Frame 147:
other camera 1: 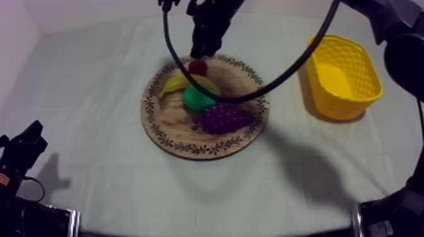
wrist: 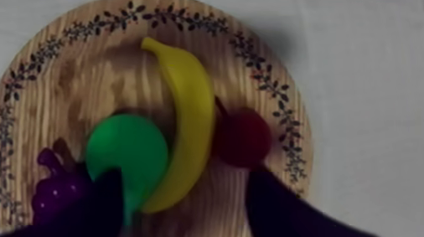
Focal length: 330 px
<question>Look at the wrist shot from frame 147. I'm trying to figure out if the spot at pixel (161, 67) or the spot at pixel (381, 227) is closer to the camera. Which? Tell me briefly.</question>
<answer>Looks like the spot at pixel (161, 67).</answer>
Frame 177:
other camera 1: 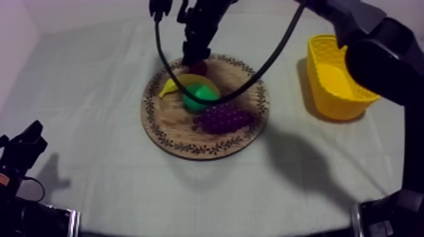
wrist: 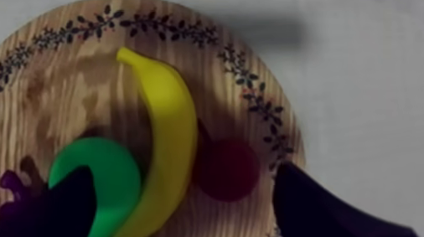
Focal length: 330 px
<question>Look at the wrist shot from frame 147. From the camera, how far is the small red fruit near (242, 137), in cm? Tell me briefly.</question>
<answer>26.2 cm or so.</answer>
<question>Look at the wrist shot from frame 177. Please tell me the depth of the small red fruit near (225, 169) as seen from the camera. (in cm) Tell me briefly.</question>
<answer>About 22.8 cm from the camera.</answer>
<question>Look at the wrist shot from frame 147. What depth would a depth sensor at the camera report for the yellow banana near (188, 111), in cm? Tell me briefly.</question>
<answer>Maybe 26.0 cm.</answer>
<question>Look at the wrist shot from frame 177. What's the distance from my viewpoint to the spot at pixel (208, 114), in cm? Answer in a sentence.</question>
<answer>It's about 25.6 cm away.</answer>
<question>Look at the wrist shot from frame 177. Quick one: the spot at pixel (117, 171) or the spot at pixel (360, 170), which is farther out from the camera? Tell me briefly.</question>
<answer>The spot at pixel (360, 170).</answer>
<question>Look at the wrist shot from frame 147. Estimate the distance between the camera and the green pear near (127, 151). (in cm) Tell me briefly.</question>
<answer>Close to 23.1 cm.</answer>
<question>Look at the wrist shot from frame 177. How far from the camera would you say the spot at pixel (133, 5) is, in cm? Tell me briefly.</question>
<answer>24.3 cm, roughly.</answer>
